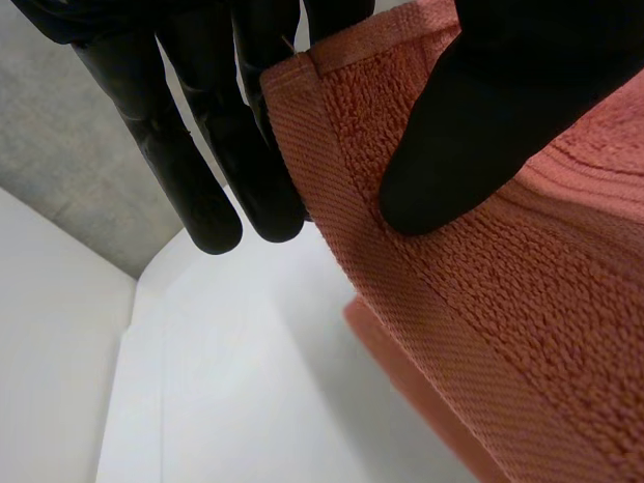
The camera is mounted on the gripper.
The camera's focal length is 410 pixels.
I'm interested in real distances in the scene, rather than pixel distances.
Could you work out the distance between point (62, 473) and point (15, 92)?
45.4 centimetres
How far away from the viewer does point (1, 188) sit?
52.3 centimetres
Could you estimate how much farther point (27, 55) is from the camera than point (306, 436)?
29.3 centimetres
